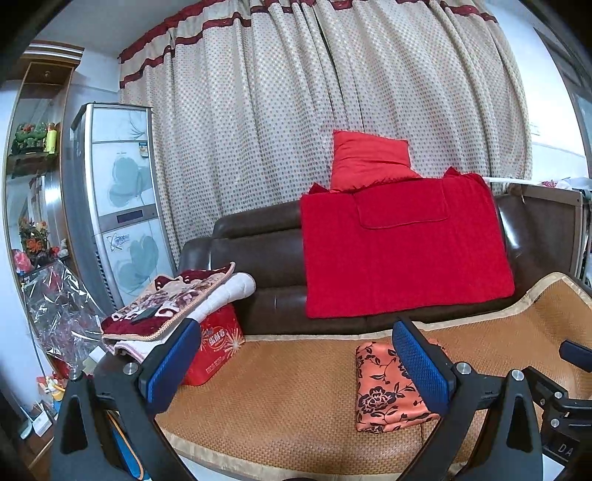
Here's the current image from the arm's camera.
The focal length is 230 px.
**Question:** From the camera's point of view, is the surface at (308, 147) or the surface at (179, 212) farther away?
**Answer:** surface at (179, 212)

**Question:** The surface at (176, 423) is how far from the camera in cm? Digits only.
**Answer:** 40.6

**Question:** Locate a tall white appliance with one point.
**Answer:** (118, 200)

